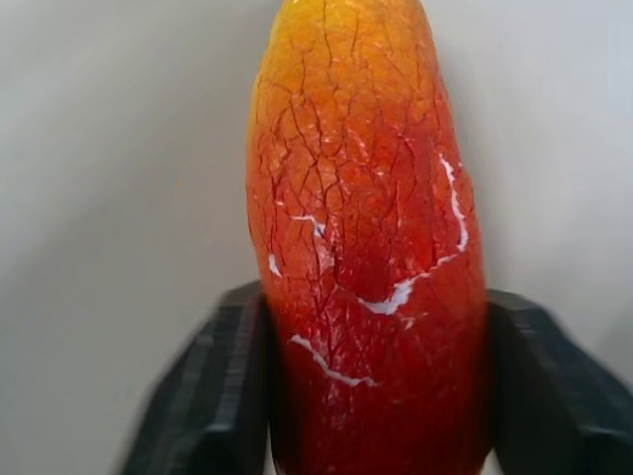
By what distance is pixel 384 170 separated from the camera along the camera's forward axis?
7.5 cm

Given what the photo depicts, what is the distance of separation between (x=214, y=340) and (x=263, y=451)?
0.061 feet

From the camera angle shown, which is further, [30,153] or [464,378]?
[30,153]

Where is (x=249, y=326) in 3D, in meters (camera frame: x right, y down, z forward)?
(-0.010, 0.013, 0.073)

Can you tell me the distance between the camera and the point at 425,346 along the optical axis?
0.227ft

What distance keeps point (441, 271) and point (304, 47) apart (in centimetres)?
4.7

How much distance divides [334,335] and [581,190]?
0.344ft

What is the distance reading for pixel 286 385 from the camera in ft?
0.246

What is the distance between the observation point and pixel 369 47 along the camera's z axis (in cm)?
8.6

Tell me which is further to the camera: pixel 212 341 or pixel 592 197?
pixel 592 197

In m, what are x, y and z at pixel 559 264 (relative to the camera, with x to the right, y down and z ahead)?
(0.066, 0.007, 0.128)

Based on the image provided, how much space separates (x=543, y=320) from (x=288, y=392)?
1.62 inches

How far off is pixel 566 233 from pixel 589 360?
0.075 meters

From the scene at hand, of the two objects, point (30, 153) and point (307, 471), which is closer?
point (307, 471)

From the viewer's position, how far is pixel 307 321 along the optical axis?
0.072 meters

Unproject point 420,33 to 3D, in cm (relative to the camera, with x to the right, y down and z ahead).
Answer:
(2.1, -4.0, 9.4)

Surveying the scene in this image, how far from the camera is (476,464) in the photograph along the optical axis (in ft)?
0.247

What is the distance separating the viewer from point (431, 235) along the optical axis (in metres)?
0.073

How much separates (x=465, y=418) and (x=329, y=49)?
0.215 ft

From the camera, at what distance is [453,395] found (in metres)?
0.070

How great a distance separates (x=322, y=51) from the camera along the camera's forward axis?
3.35 inches
